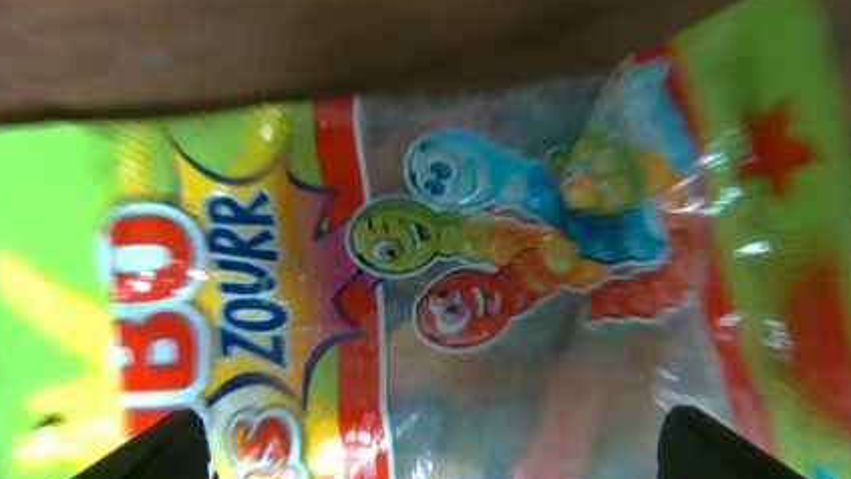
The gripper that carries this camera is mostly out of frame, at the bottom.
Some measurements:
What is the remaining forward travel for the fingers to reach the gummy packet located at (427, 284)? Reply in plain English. Along the tool axis, the gummy packet located at (427, 284) sits beyond the tool tip by 4.1 centimetres.
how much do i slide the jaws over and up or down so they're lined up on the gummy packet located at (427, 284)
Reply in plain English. To center the gummy packet located at (427, 284) on the tool axis, the gripper moves 0.0 centimetres right and 0.6 centimetres up.
